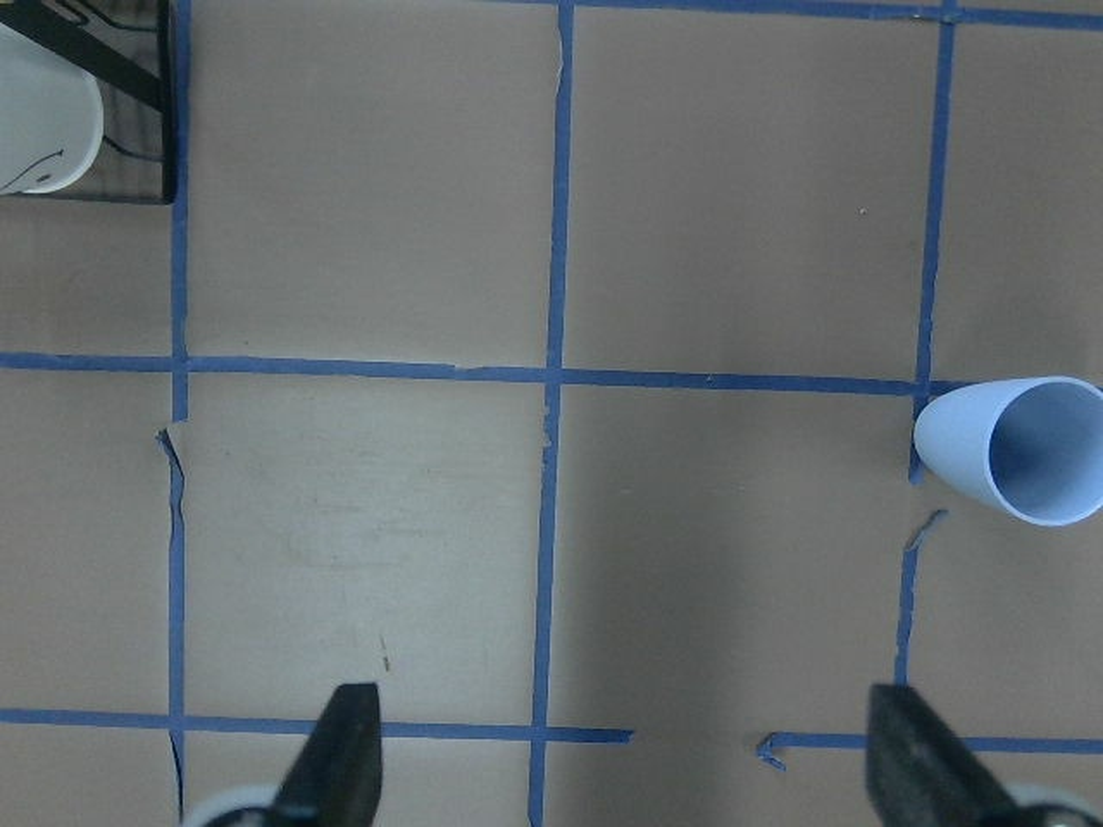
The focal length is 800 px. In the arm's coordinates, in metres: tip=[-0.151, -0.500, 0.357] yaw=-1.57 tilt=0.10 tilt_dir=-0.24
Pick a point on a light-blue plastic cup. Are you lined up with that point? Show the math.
Light-blue plastic cup: pixel (1017, 443)
Spot straight below the gripper: (567, 494)
Gap right in the image ≈ 0.284 m
Gap up in the image ≈ 0.029 m
Image right, in the arm's axes = (cos(yaw), sin(yaw)) = (cos(-1.57), sin(-1.57)) = (0.001, -1.000)
Image up, in the arm's axes = (-sin(yaw), cos(yaw)) = (1.000, 0.001)
Move = gap right × image right + gap up × image up = 0.284 × (0.001, -1.000) + 0.029 × (1.000, 0.001) = (0.029, -0.284) m
Goal = tip + move = (-0.151, -0.500) + (0.029, -0.284) = (-0.122, -0.784) m
Length of the move = √(0.029² + (-0.284)²) = 0.285 m
Lined up (within 0.02 m)? 0.285 ≥ 0.02, so no
